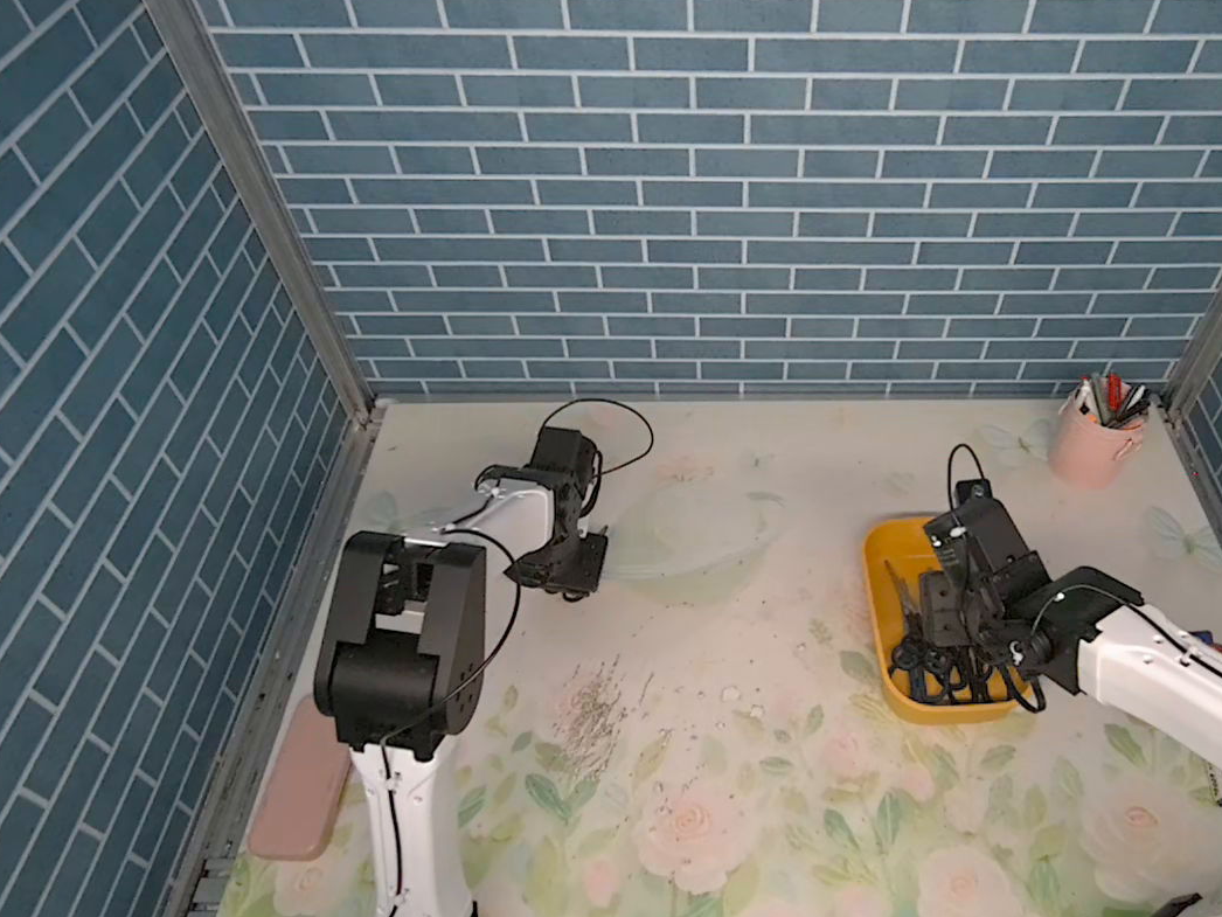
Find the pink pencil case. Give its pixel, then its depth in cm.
(284, 824), 86.8 cm
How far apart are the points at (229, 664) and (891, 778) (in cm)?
73.9
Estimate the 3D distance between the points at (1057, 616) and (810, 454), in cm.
60.5
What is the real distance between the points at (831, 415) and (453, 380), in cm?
54.8
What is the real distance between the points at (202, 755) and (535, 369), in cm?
62.1
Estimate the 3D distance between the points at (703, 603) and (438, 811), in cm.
45.1
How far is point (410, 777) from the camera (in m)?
0.58
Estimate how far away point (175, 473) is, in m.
0.86
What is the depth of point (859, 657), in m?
0.98
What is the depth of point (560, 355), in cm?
121.6
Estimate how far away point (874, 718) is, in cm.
93.3
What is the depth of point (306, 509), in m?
1.14
